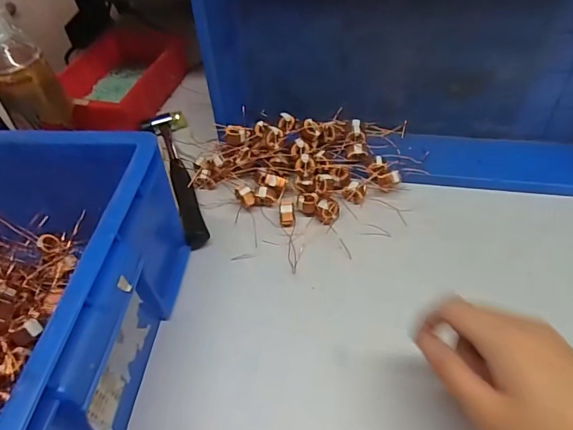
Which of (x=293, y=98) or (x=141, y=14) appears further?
(x=141, y=14)

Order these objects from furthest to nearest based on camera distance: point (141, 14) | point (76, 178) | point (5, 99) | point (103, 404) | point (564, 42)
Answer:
point (141, 14), point (5, 99), point (564, 42), point (76, 178), point (103, 404)

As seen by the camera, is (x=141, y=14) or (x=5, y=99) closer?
(x=5, y=99)

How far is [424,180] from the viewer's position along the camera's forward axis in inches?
18.53

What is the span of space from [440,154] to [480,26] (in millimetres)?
137

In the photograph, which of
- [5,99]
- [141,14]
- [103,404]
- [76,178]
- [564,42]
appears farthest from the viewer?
[141,14]

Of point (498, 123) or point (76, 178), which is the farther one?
point (498, 123)

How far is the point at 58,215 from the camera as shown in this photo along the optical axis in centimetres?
38.6

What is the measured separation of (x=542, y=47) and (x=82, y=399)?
49.2 centimetres

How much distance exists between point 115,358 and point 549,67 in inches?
19.17

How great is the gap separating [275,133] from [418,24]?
0.629 ft

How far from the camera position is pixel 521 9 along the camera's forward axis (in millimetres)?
406

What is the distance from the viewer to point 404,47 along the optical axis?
1.511 feet

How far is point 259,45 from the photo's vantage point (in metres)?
0.480

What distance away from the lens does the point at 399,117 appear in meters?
0.488

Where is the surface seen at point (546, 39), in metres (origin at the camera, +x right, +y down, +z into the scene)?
(0.255, -0.172, 0.408)

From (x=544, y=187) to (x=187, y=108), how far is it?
1.607ft

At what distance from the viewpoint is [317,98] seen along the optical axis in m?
0.536

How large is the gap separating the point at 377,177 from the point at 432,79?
0.417 ft

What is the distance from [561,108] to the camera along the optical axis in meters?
0.455

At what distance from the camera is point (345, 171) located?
47.2 cm

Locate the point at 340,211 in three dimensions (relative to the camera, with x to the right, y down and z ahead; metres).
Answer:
(0.059, -0.004, 0.450)

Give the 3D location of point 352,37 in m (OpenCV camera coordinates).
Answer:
(0.075, -0.203, 0.476)
